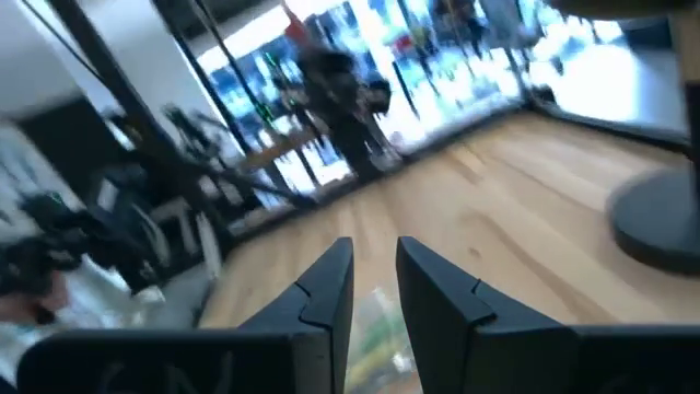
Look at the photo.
From where the picture was taken, pixel x=409, y=196 is about 66.9 cm away.
distance from pixel x=409, y=196 to pixel x=112, y=19 is roughly 324.9 cm
Checking pixel x=315, y=250 against pixel x=112, y=19, the farther from the camera turns out to be pixel x=112, y=19.
Given pixel x=404, y=163 and pixel x=666, y=224, the farther one from the lens is pixel x=404, y=163.
